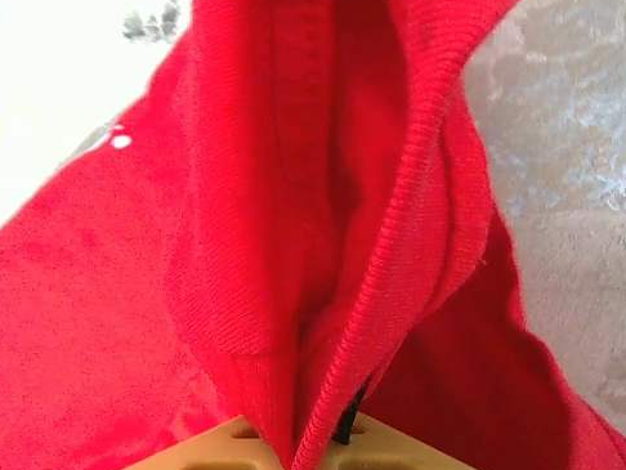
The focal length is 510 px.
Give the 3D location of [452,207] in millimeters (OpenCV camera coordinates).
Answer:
(23, -4, 84)

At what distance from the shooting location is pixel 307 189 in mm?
90

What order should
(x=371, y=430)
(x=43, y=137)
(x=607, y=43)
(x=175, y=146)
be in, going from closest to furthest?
(x=371, y=430) → (x=607, y=43) → (x=175, y=146) → (x=43, y=137)

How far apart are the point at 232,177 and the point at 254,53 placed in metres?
0.021

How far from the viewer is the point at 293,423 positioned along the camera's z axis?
8.2 cm

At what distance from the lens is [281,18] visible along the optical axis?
87mm

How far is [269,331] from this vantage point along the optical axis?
0.081 meters

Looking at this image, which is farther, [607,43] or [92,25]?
[92,25]

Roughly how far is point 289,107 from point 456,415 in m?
0.123

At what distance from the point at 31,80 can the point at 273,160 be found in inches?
7.93

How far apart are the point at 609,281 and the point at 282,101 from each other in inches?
4.99

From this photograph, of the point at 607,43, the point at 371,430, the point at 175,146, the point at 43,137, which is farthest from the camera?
the point at 43,137

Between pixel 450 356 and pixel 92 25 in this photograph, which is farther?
pixel 92 25

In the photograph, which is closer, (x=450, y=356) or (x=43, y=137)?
(x=450, y=356)

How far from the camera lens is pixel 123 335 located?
0.221 meters

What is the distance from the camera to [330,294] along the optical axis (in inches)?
3.49

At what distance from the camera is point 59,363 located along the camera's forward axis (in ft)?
0.764

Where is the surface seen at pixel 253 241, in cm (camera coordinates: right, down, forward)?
(-1.0, 0.1, 8.2)

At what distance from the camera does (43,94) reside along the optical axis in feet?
0.761

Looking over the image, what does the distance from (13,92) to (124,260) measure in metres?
0.102

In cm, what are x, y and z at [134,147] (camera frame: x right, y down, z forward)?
(-7.5, -3.7, 21.2)

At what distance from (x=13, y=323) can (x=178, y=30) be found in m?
0.160

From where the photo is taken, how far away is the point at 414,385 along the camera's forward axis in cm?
17.0
